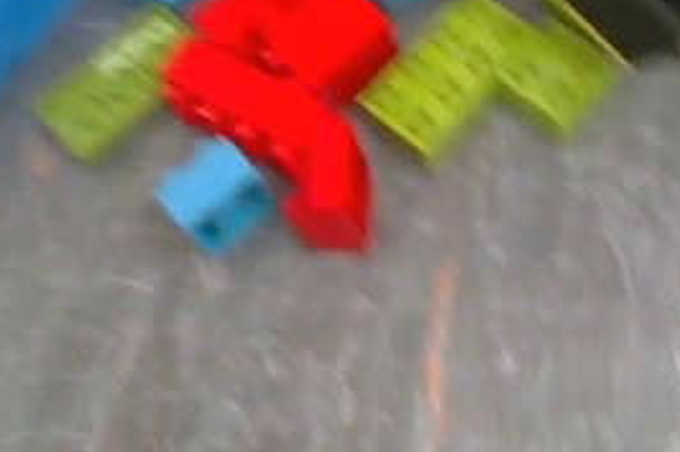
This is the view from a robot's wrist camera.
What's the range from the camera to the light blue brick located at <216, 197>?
34.5 cm
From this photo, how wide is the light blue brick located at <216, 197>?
3.2 cm
